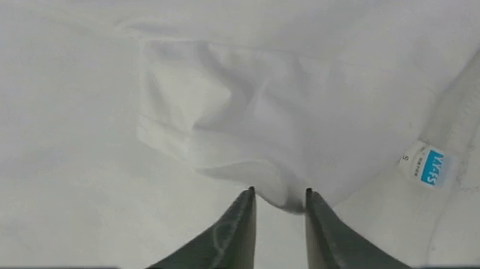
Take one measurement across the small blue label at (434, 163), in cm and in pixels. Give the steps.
Real span ≈ 2.1 cm
Endpoints: (428, 183), (439, 152)
Span in pixels = √((439 - 428)² + (183 - 152)²) = 33 px
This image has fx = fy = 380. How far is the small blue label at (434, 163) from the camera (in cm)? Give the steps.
Distance = focal length · real span / span in pixels = 380 · 2.1 / 33 = 24.2 cm
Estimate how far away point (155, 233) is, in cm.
25.1
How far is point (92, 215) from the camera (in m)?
0.252
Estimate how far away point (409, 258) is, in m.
0.245
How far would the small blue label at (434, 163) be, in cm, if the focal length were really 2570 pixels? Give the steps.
Distance = focal length · real span / span in pixels = 2570 · 2.1 / 33 = 163.5 cm
